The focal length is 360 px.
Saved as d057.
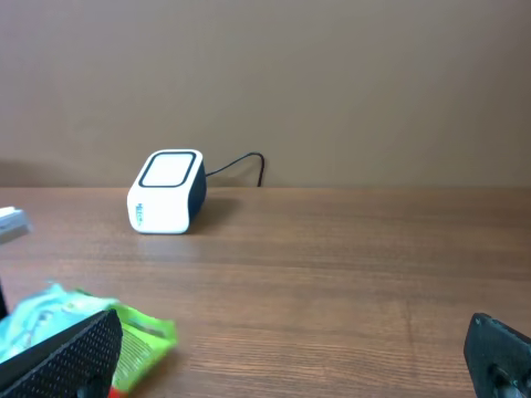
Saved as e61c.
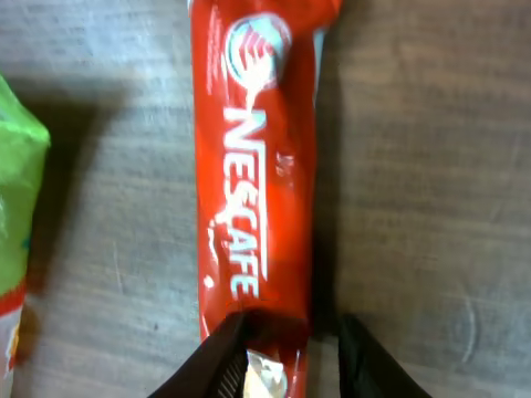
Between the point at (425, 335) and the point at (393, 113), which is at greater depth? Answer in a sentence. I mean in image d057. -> The point at (393, 113) is the farther one.
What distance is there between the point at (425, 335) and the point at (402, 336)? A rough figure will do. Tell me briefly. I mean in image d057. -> Around 21 mm.
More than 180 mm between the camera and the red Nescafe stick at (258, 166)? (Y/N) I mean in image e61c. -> N
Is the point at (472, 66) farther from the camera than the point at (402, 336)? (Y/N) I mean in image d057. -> Y
